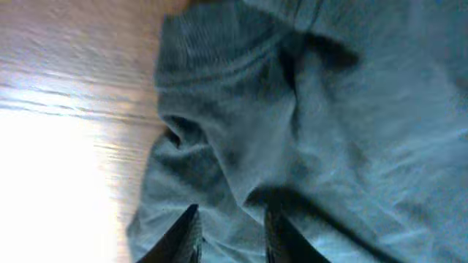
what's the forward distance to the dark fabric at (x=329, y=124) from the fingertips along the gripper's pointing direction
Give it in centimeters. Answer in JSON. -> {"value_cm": 5.0}
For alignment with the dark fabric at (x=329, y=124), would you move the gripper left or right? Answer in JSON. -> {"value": "right"}
